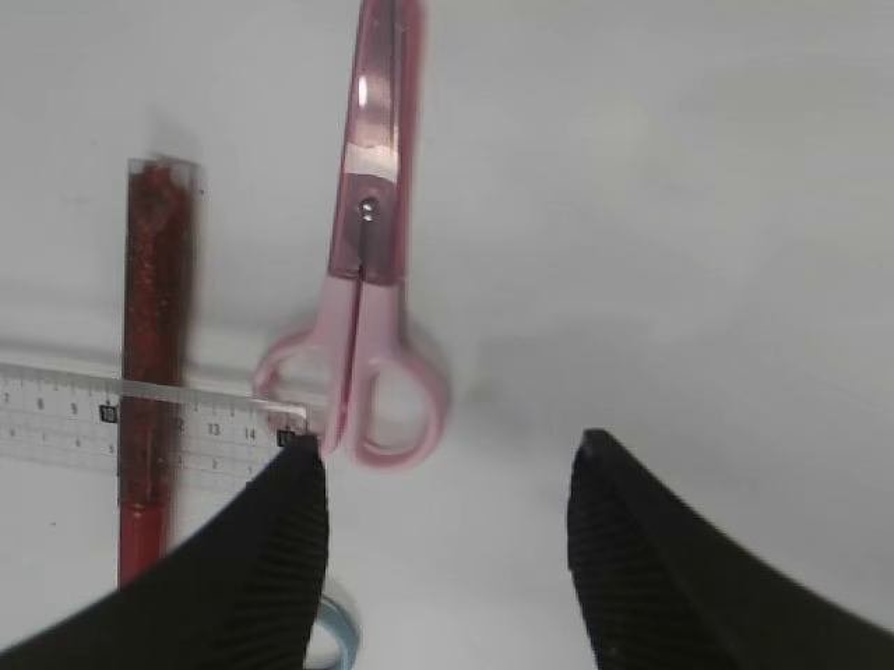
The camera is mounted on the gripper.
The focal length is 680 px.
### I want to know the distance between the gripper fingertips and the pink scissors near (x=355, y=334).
approx. 2.7 inches

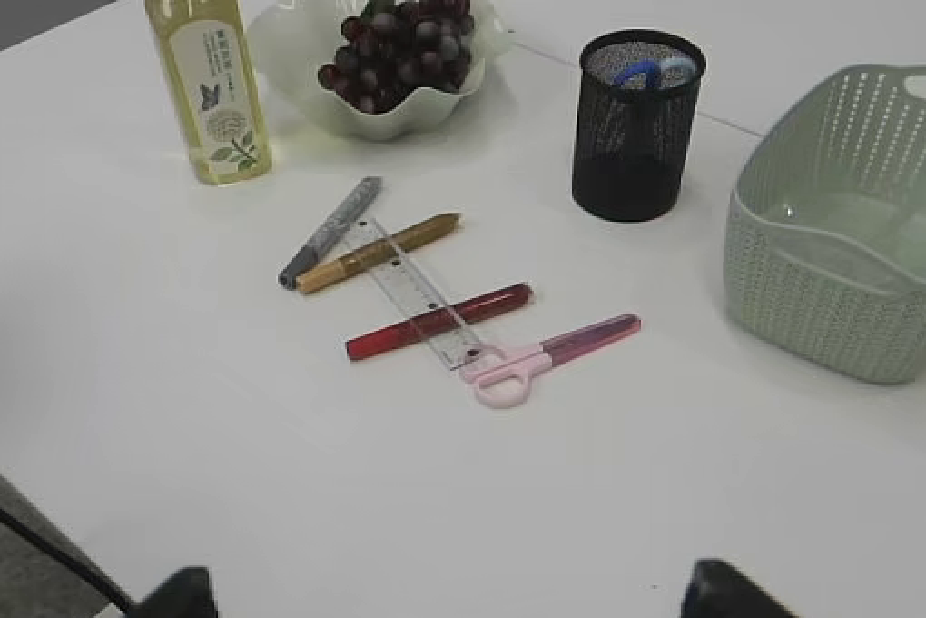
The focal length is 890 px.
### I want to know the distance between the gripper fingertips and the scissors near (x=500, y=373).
approx. 16.7 inches

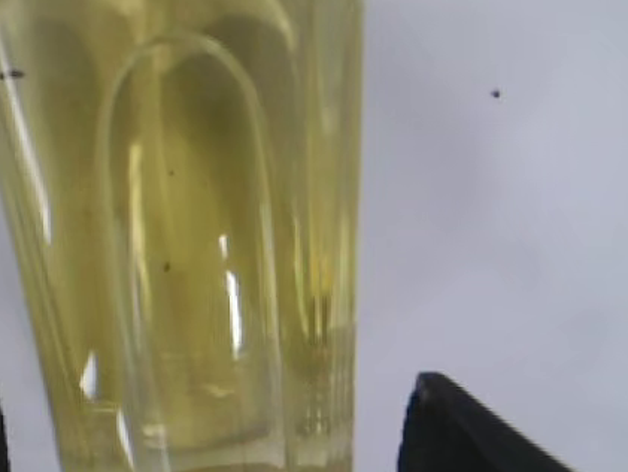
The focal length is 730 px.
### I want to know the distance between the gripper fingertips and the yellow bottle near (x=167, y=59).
approx. 2.7 inches

